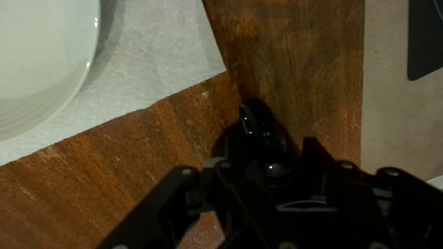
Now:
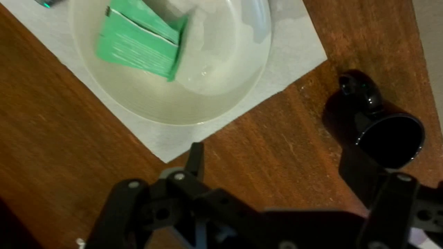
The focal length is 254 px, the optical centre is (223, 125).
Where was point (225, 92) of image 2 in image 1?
[17, 98]
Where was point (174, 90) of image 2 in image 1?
out of view
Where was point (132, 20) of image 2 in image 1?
out of view
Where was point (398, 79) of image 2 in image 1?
[323, 117]
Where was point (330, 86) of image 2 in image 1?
[227, 113]
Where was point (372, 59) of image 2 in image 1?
[294, 84]
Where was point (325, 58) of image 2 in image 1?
[222, 68]
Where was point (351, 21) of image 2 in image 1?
[271, 16]
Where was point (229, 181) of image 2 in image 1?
[59, 229]
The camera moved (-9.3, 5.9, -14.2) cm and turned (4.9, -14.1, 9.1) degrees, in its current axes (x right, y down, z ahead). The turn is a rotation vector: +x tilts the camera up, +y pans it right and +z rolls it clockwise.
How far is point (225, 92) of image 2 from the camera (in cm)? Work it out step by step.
Same point in image 1: (17, 98)
Lens distortion: small
Corrected for the turn = (17, 98) rotated by (-4.9, 14.1, -9.1) degrees = (105, 146)
Parallax in x = 105 - 225 = -120 px
Pixels from centre = 105 - 223 = -118 px
Depth = (focal length * move right - pixels from centre * move ahead) / parallax = (254 * (-9.3) - (-118) * (-14.2)) / (-120) = (-2362.2 - 1675.6) / (-120) = -4037.8 / (-120) = 33.6 cm
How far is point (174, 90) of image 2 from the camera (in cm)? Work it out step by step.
Same point in image 1: out of view, so can't triangulate
Depth by eye: about 33.7 cm
